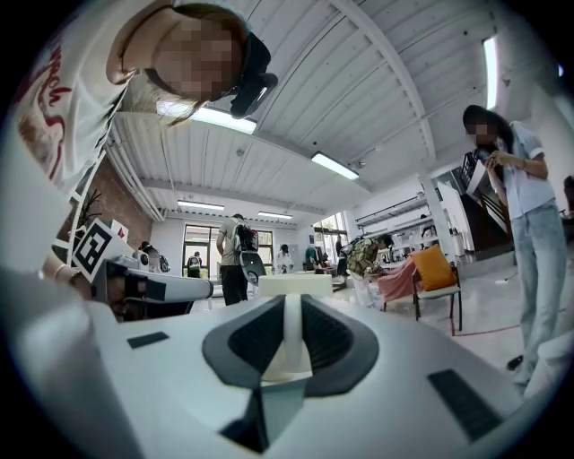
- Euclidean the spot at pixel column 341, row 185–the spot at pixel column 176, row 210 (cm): 536
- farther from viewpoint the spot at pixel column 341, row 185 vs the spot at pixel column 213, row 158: spot at pixel column 341, row 185
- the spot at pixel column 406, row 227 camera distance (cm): 251
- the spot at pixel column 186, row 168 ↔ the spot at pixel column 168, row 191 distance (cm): 96
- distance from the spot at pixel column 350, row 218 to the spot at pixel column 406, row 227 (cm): 392
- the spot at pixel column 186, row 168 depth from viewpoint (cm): 232
